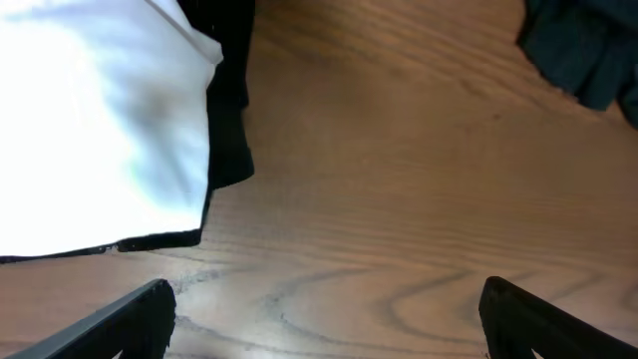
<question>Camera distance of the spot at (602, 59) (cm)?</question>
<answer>31.8 centimeters or so.</answer>
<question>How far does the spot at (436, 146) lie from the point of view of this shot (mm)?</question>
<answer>I'd estimate 317 millimeters.</answer>
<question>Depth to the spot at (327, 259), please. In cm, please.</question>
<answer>I'd estimate 29.4 centimeters.</answer>
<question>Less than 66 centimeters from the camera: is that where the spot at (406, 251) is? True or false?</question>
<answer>true</answer>
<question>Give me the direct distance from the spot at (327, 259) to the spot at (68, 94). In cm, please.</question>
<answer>Looks like 22.1 centimeters.</answer>
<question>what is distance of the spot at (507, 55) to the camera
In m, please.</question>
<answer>The depth is 0.333 meters.</answer>
